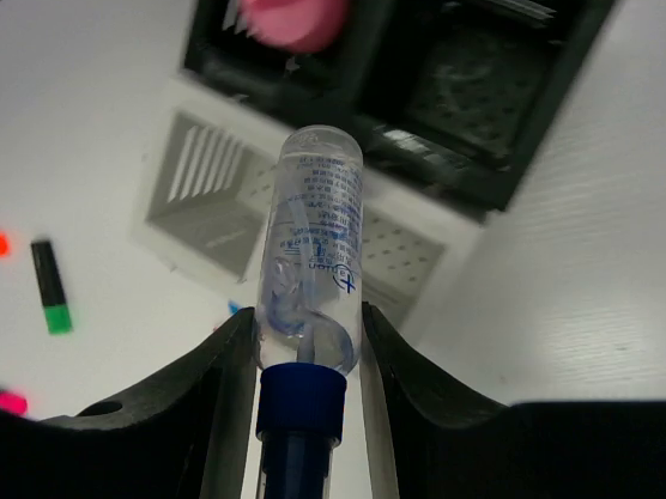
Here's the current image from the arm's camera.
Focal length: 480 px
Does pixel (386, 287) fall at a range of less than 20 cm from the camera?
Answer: No
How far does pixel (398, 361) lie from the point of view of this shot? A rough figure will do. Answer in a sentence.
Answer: The estimated depth of pixel (398, 361) from the camera is 10 cm.
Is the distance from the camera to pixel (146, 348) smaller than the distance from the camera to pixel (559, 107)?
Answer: No
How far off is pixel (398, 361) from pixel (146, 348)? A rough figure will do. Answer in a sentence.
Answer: The distance from pixel (146, 348) to pixel (398, 361) is 45 cm.
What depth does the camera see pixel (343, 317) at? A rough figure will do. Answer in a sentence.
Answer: Seen from the camera, pixel (343, 317) lies at a depth of 14 cm.
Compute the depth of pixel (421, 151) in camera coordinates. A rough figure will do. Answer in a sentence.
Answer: The picture puts pixel (421, 151) at a depth of 22 cm.
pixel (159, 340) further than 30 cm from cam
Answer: Yes
